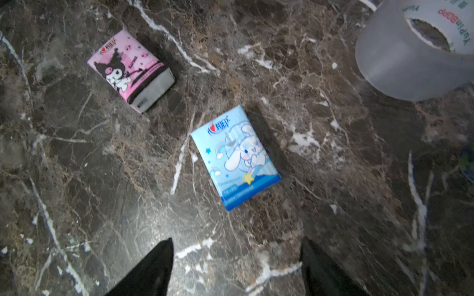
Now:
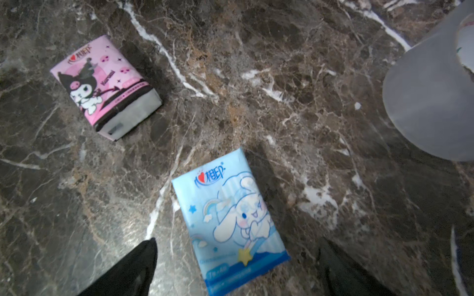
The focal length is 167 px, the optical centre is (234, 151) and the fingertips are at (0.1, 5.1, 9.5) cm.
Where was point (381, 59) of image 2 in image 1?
[354, 24]
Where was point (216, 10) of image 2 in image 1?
out of view
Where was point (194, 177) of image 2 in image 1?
[207, 128]
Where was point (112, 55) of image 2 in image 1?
[133, 44]
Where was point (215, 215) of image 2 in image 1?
[225, 153]
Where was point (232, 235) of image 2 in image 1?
[238, 165]
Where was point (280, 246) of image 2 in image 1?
[273, 170]
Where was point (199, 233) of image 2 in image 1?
[215, 166]
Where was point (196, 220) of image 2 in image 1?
[212, 158]
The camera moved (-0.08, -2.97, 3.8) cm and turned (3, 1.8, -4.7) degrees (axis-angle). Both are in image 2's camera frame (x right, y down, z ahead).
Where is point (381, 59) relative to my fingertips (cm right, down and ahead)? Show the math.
Same point in image 1: (354, 24)
Lens distortion: small
With the camera's turn undone = (354, 24) rotated by (-3, -1.8, 4.7) degrees = (351, 49)
Disparity in x = 351 - 381 = -30 px
Pixels from centre = 351 - 234 = 117 px
Depth = (focal length * move right - pixels from centre * move ahead) / disparity = (167 * (-0.08) - 117 * 3.8) / (-30) = (-13.36 - 444.6) / (-30) = -457.96 / (-30) = 15.3 cm
Right of the camera ≈ 13.5 cm
Down from the camera ≈ -8.0 cm
Offset = (right, down, depth) - fingertips = (13.5, -8.0, 15.3) - (0.1, 5.1, 9.5) = (13.4, -13.1, 5.8) cm
If I closed now, would that point be between the fingertips? no
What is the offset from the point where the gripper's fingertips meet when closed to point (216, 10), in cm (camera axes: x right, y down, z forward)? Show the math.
Same point in image 1: out of view, so can't triangulate
Depth ≈ 17.8 cm
Right of the camera ≈ -2.0 cm
Down from the camera ≈ -14.1 cm
Offset = (right, down, depth) - fingertips = (-2.0, -14.1, 17.8) - (0.1, 5.1, 9.5) = (-2.1, -19.2, 8.3) cm
If I closed now, would that point be between the fingertips? no
